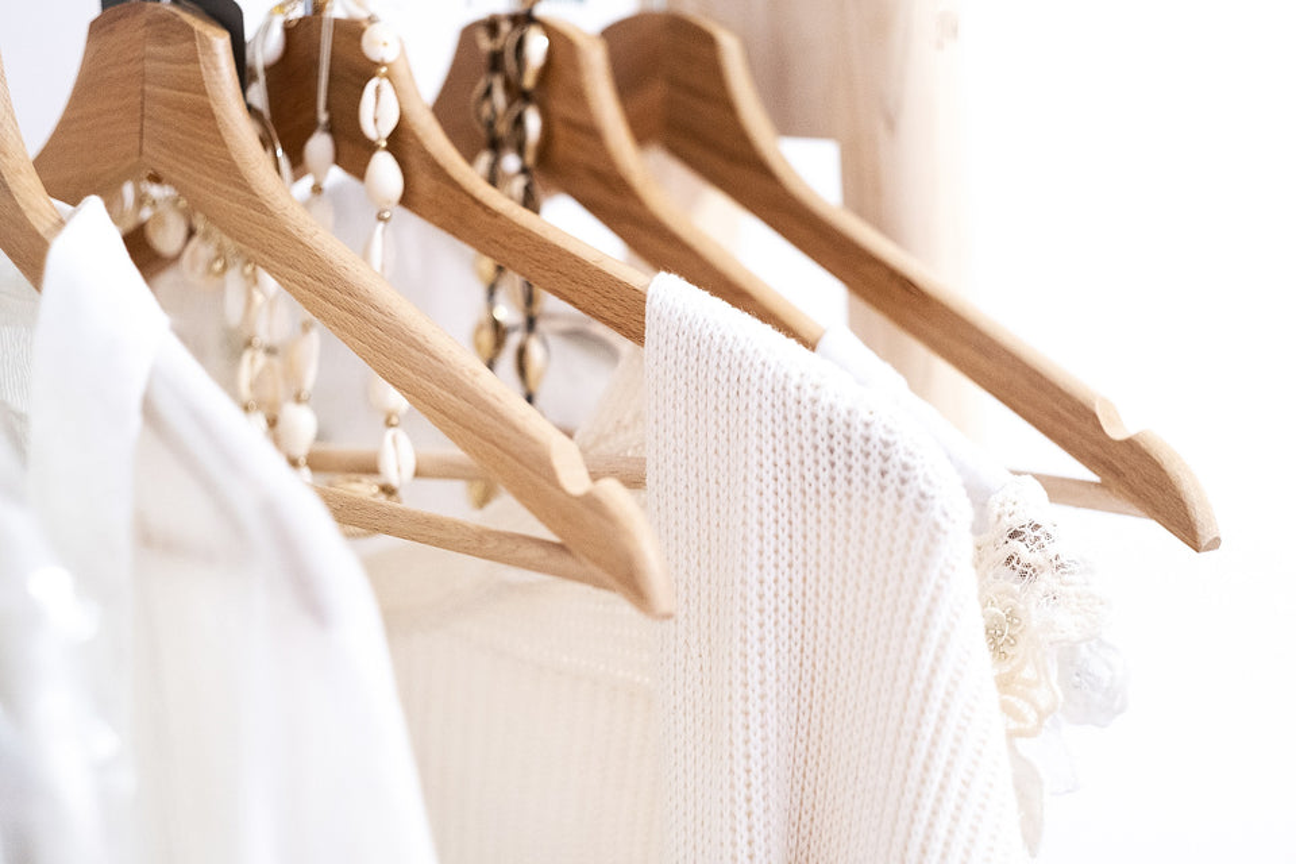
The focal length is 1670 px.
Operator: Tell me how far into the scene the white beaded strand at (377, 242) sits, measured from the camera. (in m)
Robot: 0.467 m
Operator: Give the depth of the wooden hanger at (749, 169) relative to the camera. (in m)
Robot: 0.535 m
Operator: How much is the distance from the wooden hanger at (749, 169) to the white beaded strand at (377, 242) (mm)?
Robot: 132 mm
